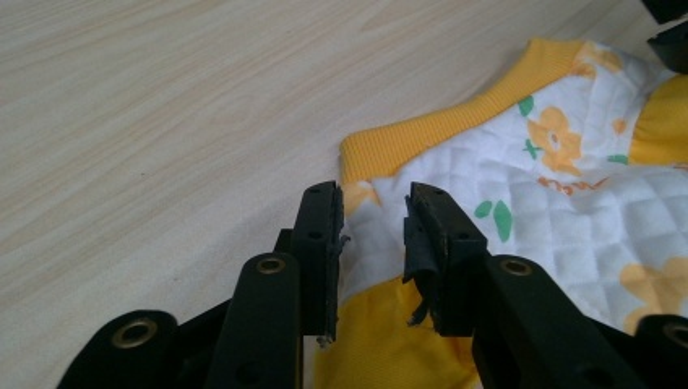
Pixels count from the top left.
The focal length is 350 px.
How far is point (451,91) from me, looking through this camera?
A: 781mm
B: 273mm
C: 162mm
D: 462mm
C: 162mm
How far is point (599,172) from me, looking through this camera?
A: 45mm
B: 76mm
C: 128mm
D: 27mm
C: 128mm
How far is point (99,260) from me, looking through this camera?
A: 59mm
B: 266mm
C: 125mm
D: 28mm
C: 125mm
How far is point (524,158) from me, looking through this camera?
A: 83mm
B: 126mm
B: 126mm
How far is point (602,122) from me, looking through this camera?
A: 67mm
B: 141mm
B: 141mm
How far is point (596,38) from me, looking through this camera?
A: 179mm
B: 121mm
A: 179mm
